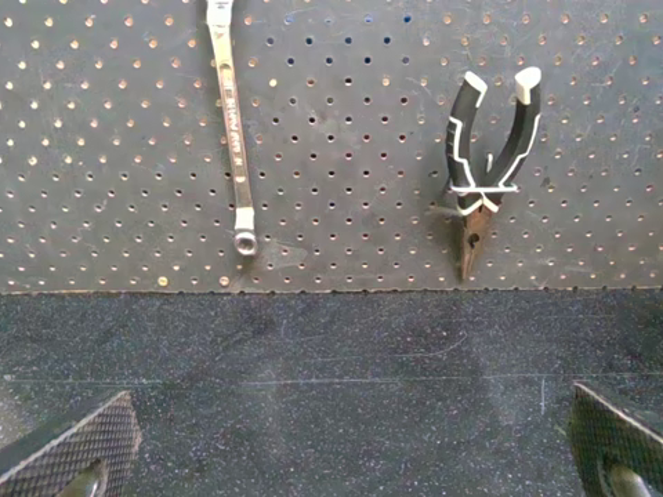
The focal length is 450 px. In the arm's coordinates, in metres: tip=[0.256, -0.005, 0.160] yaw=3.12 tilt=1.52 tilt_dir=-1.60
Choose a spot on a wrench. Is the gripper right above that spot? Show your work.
Wrench: at (229, 131)
Where the gripper would land: below the picture
Gap right in the picture ≈ -0.092 m
Gap up in the picture ≈ 0.239 m
Picture right, in the arm's axes = (cos(yaw), sin(yaw)) = (cos(3.12), sin(3.12)) = (-1.000, 0.022)
Picture up, in the arm's axes = (-sin(yaw), cos(yaw)) = (-0.022, -1.000)
Move = gap right * picture right + gap up * picture up = -0.092 * (-1.000, 0.022) + 0.239 * (-0.022, -1.000) = (0.087, -0.241) m
Target = tip + move = (0.256, -0.005) + (0.087, -0.241) = (0.343, -0.246) m
Distance to move = sqrt(0.087^2 + (-0.241)^2) = 0.256 m
Lined up (within 0.02 m)? 0.256 >= 0.02, so no
